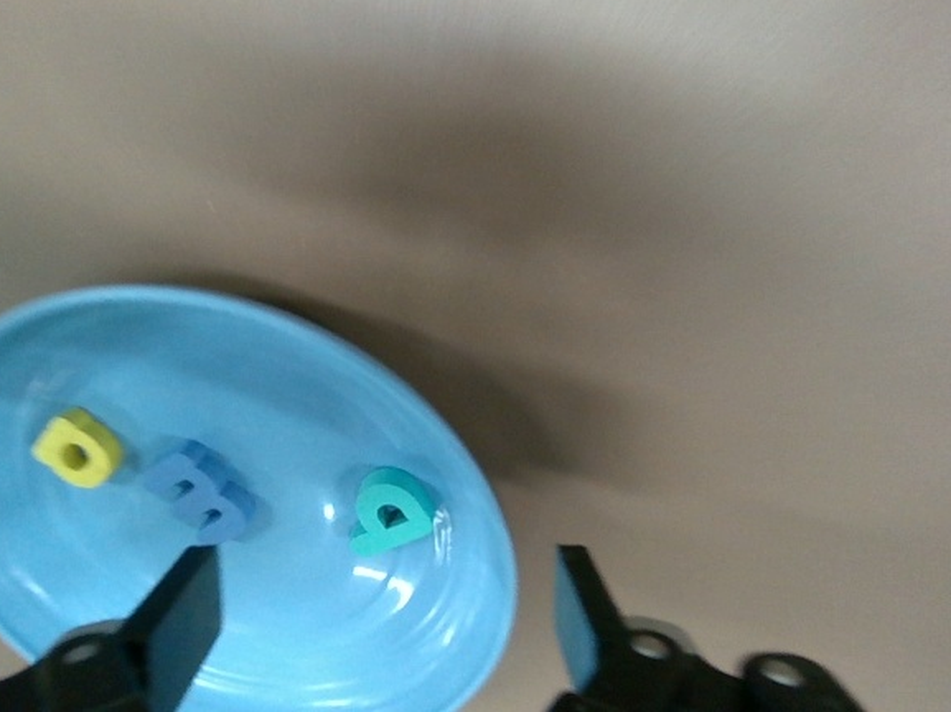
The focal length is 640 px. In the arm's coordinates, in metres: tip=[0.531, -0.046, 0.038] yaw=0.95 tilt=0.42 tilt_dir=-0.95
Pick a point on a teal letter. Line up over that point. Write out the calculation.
Teal letter: pixel (389, 511)
Where the gripper would land: (413, 461)
Gap right in the image ≈ -0.009 m
Gap up in the image ≈ -0.024 m
Image right, in the arm's axes = (cos(yaw), sin(yaw)) = (cos(0.95), sin(0.95)) = (0.582, 0.813)
Image up, in the arm's axes = (-sin(yaw), cos(yaw)) = (-0.813, 0.582)
Move = gap right × image right + gap up × image up = -0.009 × (0.582, 0.813) + (-0.024) × (-0.813, 0.582) = (0.014, -0.021) m
Target = tip + move = (0.531, -0.046) + (0.014, -0.021) = (0.545, -0.067) m
Length of the move = √(0.014² + (-0.021)²) = 0.025 m
Already lined up (within 0.02 m)? 0.025 ≥ 0.02, so no
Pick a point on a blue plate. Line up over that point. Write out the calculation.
Blue plate: pixel (63, 366)
Where the gripper would land: (413, 461)
Gap right in the image ≈ -0.112 m
Gap up in the image ≈ 0.027 m
Image right, in the arm's axes = (cos(yaw), sin(yaw)) = (cos(0.95), sin(0.95)) = (0.582, 0.813)
Image up, in the arm's axes = (-sin(yaw), cos(yaw)) = (-0.813, 0.582)
Move = gap right × image right + gap up × image up = -0.112 × (0.582, 0.813) + 0.027 × (-0.813, 0.582) = (-0.087, -0.075) m
Target = tip + move = (0.531, -0.046) + (-0.087, -0.075) = (0.444, -0.121) m
Length of the move = √((-0.087)² + (-0.075)²) = 0.115 m
Already lined up (within 0.02 m)? 0.115 ≥ 0.02, so no
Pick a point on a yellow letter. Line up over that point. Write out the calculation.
Yellow letter: pixel (76, 449)
Where the gripper would land: (413, 461)
Gap right in the image ≈ -0.119 m
Gap up in the image ≈ -0.008 m
Image right, in the arm's axes = (cos(yaw), sin(yaw)) = (cos(0.95), sin(0.95)) = (0.582, 0.813)
Image up, in the arm's axes = (-sin(yaw), cos(yaw)) = (-0.813, 0.582)
Move = gap right × image right + gap up × image up = -0.119 × (0.582, 0.813) + (-0.008) × (-0.813, 0.582) = (-0.063, -0.101) m
Target = tip + move = (0.531, -0.046) + (-0.063, -0.101) = (0.468, -0.147) m
Length of the move = √((-0.063)² + (-0.101)²) = 0.119 m
Already lined up (within 0.02 m)? 0.119 ≥ 0.02, so no
